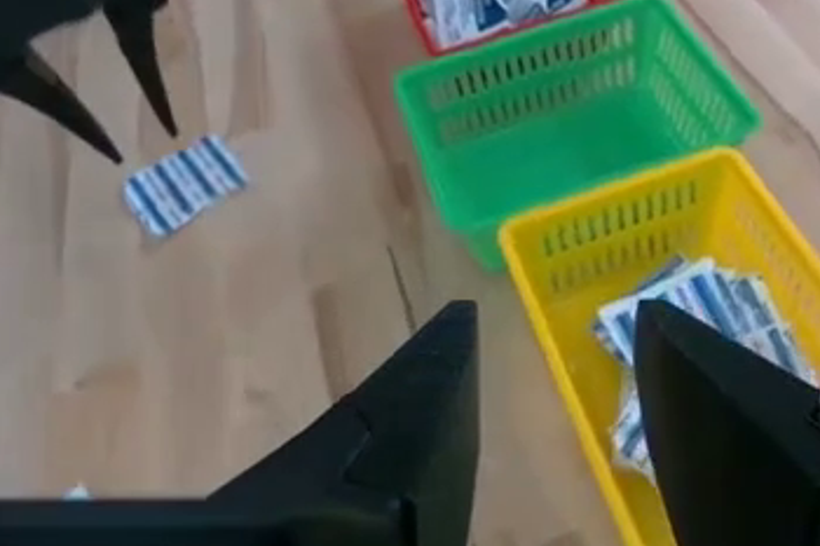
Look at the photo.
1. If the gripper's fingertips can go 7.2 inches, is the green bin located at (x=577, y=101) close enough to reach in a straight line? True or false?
False
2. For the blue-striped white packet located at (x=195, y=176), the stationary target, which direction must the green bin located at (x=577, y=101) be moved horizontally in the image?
Left
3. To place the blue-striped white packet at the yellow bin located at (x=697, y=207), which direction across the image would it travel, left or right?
Right
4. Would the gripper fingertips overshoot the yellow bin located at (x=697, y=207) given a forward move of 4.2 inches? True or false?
False
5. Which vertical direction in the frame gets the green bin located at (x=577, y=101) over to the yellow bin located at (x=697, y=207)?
Down
